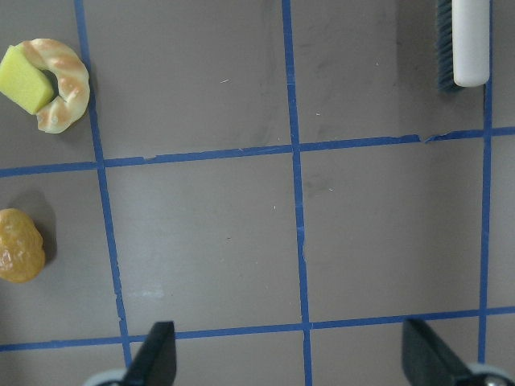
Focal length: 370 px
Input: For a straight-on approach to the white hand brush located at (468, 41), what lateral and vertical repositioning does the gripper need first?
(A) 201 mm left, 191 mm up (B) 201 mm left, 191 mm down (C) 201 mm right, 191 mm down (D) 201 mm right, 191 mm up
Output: D
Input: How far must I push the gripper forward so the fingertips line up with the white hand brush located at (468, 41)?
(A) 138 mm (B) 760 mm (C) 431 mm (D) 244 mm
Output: D
